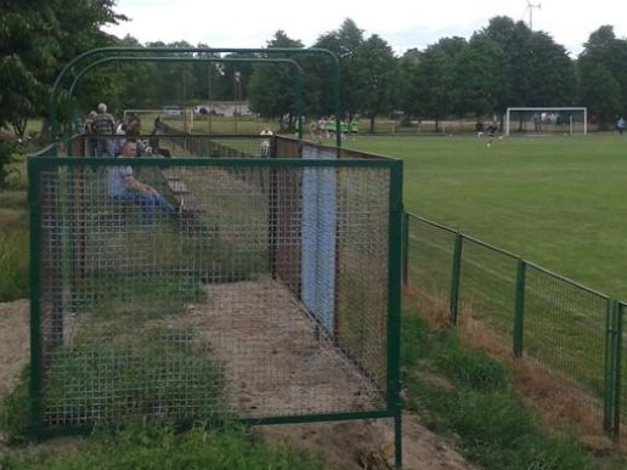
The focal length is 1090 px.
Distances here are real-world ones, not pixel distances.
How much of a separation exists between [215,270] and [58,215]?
81 centimetres

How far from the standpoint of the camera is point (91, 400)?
5478 mm

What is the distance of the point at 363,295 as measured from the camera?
628 centimetres

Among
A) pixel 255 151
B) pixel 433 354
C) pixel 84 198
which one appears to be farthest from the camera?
pixel 255 151

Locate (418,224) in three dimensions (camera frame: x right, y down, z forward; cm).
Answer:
(165, -17, 1703)

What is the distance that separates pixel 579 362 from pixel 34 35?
377 inches

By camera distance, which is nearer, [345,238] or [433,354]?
[345,238]

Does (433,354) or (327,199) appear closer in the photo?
(327,199)

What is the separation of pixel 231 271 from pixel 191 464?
1.21 metres

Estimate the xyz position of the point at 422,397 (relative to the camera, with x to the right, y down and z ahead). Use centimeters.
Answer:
(75, 112, 747)

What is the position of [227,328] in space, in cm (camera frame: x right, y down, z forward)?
(-46, 51, 596)

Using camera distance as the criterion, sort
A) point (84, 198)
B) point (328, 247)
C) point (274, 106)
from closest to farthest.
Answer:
point (84, 198)
point (328, 247)
point (274, 106)

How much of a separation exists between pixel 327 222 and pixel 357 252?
0.25 m

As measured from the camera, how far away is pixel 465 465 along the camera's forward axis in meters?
6.39

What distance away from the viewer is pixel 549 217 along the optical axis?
21.3 metres

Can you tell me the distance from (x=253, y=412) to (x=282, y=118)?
29013 millimetres

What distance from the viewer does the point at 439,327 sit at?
993 centimetres

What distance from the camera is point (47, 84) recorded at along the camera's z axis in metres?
17.3

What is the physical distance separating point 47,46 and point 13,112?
1303 mm

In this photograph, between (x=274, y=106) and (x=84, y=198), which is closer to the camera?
(x=84, y=198)

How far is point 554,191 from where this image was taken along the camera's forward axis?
90.5ft

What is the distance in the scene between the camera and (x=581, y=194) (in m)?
26.3

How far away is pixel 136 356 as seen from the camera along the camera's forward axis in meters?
5.49
